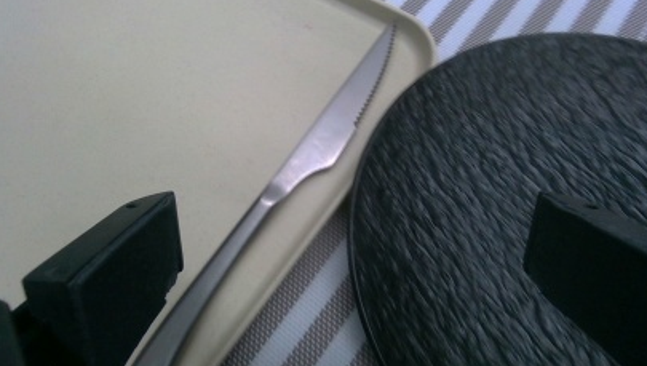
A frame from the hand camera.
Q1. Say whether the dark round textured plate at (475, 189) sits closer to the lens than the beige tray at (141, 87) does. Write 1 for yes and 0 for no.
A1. 1

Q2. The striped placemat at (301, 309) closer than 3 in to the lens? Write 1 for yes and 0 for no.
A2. 0

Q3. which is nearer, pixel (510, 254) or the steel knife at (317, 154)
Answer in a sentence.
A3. Comparing pixel (510, 254) with the steel knife at (317, 154), the nearer to the camera is pixel (510, 254).

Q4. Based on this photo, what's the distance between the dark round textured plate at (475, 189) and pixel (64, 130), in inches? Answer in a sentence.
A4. The direct distance between the dark round textured plate at (475, 189) and pixel (64, 130) works out to 8.9 in.

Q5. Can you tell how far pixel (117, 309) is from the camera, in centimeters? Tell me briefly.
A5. The camera sees pixel (117, 309) at a depth of 6.5 cm.

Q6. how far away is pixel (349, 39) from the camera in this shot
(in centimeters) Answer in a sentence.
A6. From where the picture was taken, pixel (349, 39) is about 20.8 cm away.

